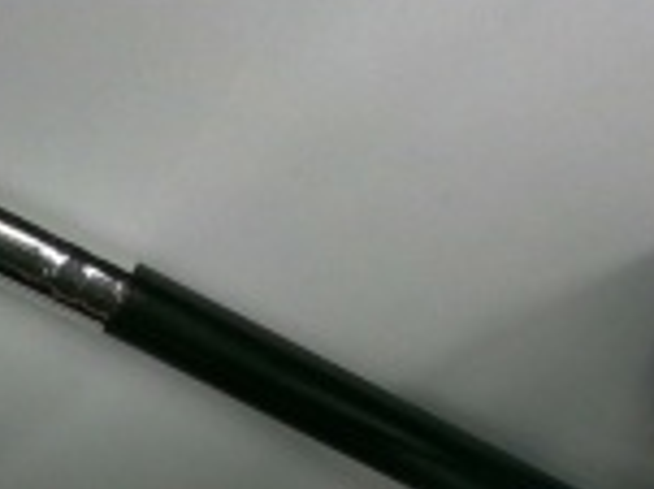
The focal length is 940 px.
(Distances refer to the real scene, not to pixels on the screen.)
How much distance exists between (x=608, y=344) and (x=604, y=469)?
1.4 cm

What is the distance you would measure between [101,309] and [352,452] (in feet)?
0.098

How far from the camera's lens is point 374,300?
3.86 inches

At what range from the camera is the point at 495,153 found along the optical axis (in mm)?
99

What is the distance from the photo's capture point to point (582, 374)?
102 millimetres

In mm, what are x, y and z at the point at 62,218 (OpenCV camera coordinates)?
(-26, -3, 92)

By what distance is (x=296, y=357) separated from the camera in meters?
0.096

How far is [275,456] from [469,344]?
23 millimetres

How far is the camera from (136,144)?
0.304ft

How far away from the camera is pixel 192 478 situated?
0.096 m

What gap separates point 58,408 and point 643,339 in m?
0.061

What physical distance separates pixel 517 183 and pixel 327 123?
20mm

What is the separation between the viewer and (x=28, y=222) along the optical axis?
0.299ft

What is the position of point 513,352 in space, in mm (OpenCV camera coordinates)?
(19, 11, 101)

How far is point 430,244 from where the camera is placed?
99 mm

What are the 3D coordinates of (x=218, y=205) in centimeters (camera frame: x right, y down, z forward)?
(-1.1, -0.4, 9.5)

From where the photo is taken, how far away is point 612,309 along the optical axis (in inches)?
4.03

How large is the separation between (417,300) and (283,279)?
0.046 feet
